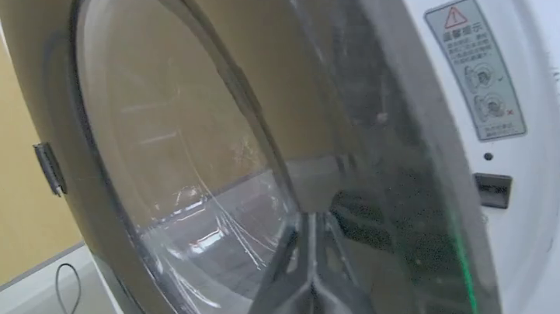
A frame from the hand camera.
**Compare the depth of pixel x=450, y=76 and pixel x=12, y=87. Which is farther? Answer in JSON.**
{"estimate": "pixel x=12, y=87"}

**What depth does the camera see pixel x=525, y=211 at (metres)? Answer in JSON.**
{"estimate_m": 0.221}

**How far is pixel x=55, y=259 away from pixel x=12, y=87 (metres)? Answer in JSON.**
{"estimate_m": 0.466}

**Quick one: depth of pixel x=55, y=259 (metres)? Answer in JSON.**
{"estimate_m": 1.067}

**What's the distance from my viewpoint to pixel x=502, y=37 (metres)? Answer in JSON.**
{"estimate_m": 0.200}

